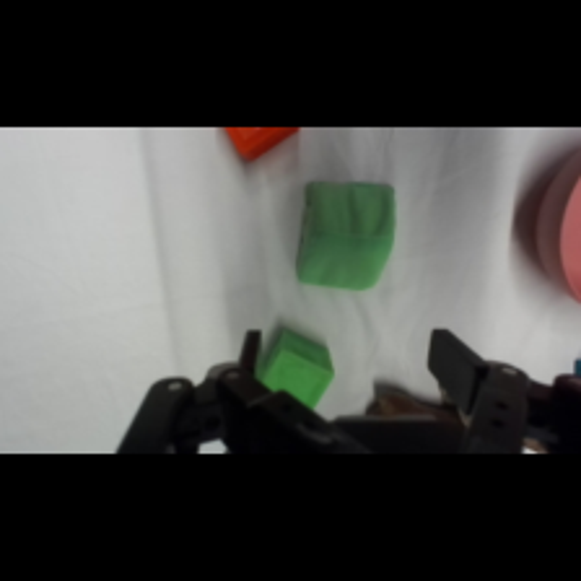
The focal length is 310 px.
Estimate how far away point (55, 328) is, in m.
0.34
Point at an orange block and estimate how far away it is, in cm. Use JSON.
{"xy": [250, 143], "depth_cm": 24.2}
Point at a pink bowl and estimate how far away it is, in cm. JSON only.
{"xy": [558, 216], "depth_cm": 24.7}
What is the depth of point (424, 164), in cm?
29.0
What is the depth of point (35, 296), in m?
0.33
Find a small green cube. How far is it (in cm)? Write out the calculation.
Position in the image: (348, 229)
Edges: (342, 285), (353, 185)
Apparent span = √((353 − 342)² + (285 − 185)²) = 101 px
Actual span ≈ 9.2 cm
Depth = focal length × actual span ÷ apparent span = 310 × 9.2 ÷ 101 = 28.2 cm
